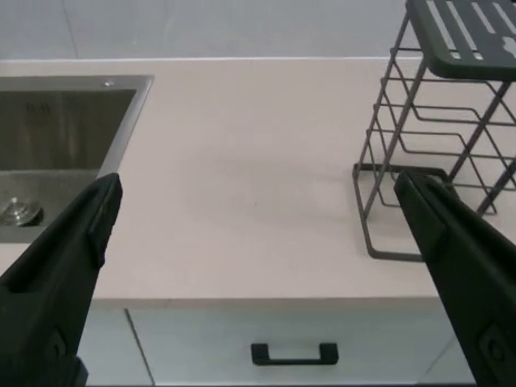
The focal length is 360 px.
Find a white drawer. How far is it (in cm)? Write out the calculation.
Position in the image: (390, 336)
Edge pixels: (143, 346), (446, 341)
Size in pixels = sqrt((446 - 143)^2 + (346 - 341)^2) = 303 px
True size: about 33.7 cm
Distance = focal length * true size / size in pixels = 360 * 33.7 / 303 = 40.0 cm
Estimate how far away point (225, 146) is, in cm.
51.6
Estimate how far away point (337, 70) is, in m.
0.701
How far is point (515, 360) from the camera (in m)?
0.073
